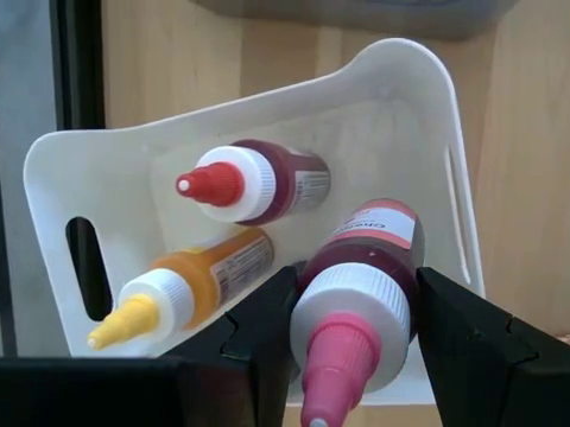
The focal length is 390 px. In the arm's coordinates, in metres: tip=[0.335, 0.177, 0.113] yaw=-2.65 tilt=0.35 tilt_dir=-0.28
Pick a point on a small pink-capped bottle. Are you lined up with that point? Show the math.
Small pink-capped bottle: pixel (358, 301)
Spot straight below the gripper: (353, 284)
Offset right in the picture ~ 0.007 m
Offset up in the picture ~ 0.004 m
Picture right, in the arm's axes = (cos(yaw), sin(yaw)) = (cos(-2.65), sin(-2.65)) = (-0.882, -0.472)
Picture up, in the arm's axes = (-sin(yaw), cos(yaw)) = (0.472, -0.882)
Move = offset right * picture right + offset up * picture up = 0.007 * (-0.882, -0.472) + 0.004 * (0.472, -0.882) = (-0.004, -0.007) m
Goal = tip + move = (0.335, 0.177) + (-0.004, -0.007) = (0.331, 0.170) m
Length of the move = sqrt((-0.004)**2 + (-0.007)**2) = 0.008 m
Lined up (within 0.02 m)? 0.008 < 0.02, so yes
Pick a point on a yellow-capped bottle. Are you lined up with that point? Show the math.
Yellow-capped bottle: pixel (183, 291)
Spot straight below the gripper: (353, 284)
Offset right in the picture ~ -0.074 m
Offset up in the picture ~ -0.016 m
Picture right, in the arm's axes = (cos(yaw), sin(yaw)) = (cos(-2.65), sin(-2.65)) = (-0.882, -0.472)
Picture up, in the arm's axes = (-sin(yaw), cos(yaw)) = (0.472, -0.882)
Move = offset right * picture right + offset up * picture up = -0.074 * (-0.882, -0.472) + (-0.016) * (0.472, -0.882) = (0.058, 0.049) m
Goal = tip + move = (0.335, 0.177) + (0.058, 0.049) = (0.393, 0.226) m
Length of the move = sqrt(0.058**2 + 0.049**2) = 0.076 m
Lined up (within 0.02 m)? 0.076 >= 0.02, so no
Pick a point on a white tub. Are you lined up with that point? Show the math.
White tub: pixel (65, 166)
Spot straight below the gripper: (353, 284)
Offset right in the picture ~ -0.150 m
Offset up in the picture ~ 0.036 m
Picture right, in the arm's axes = (cos(yaw), sin(yaw)) = (cos(-2.65), sin(-2.65)) = (-0.882, -0.472)
Picture up, in the arm's axes = (-sin(yaw), cos(yaw)) = (0.472, -0.882)
Move = offset right * picture right + offset up * picture up = -0.150 * (-0.882, -0.472) + 0.036 * (0.472, -0.882) = (0.149, 0.039) m
Goal = tip + move = (0.335, 0.177) + (0.149, 0.039) = (0.484, 0.216) m
Length of the move = sqrt(0.149**2 + 0.039**2) = 0.154 m
Lined up (within 0.02 m)? 0.154 >= 0.02, so no
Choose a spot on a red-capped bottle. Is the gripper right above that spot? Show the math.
Red-capped bottle: pixel (252, 184)
Spot straight below the gripper: (353, 284)
Offset right in the picture ~ -0.037 m
Offset up in the picture ~ 0.028 m
Picture right, in the arm's axes = (cos(yaw), sin(yaw)) = (cos(-2.65), sin(-2.65)) = (-0.882, -0.472)
Picture up, in the arm's axes = (-sin(yaw), cos(yaw)) = (0.472, -0.882)
Move = offset right * picture right + offset up * picture up = -0.037 * (-0.882, -0.472) + 0.028 * (0.472, -0.882) = (0.046, -0.007) m
Goal = tip + move = (0.335, 0.177) + (0.046, -0.007) = (0.381, 0.170) m
Length of the move = sqrt(0.046**2 + (-0.007)**2) = 0.047 m
Lined up (within 0.02 m)? 0.047 >= 0.02, so no
